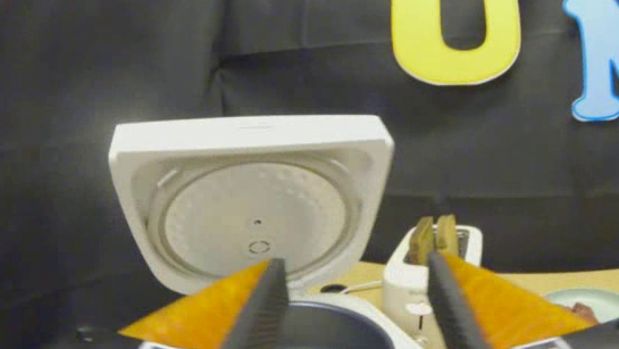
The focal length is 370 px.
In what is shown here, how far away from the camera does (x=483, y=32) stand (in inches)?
26.25

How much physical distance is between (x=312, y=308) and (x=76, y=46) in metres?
0.798

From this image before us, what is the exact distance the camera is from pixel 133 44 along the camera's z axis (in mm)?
820

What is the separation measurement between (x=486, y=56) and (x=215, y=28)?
813mm

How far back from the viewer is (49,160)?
0.689m

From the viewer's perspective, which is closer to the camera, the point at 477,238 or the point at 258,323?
the point at 258,323

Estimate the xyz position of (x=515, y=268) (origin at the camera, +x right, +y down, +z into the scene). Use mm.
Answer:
(456, 273, 720)

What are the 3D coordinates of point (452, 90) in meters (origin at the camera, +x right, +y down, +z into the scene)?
(0.315, -0.203, 0.731)

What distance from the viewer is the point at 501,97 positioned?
675 mm

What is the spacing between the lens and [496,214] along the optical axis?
0.726 metres

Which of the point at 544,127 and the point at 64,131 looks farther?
the point at 64,131

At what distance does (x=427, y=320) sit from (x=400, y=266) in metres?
0.112

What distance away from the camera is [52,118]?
0.680m

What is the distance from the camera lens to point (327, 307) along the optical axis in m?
0.420

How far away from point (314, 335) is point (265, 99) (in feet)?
2.509

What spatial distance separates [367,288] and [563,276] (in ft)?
1.409

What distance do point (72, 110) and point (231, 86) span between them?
0.508 m

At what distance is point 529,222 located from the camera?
68.6cm

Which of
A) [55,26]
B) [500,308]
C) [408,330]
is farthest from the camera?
[55,26]

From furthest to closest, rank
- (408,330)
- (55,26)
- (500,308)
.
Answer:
(55,26) > (408,330) > (500,308)

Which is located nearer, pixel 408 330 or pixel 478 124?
pixel 408 330

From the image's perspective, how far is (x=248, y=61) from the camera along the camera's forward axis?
1.032m

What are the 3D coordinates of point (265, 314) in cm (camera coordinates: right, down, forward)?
(-1.7, 5.9, 12.4)
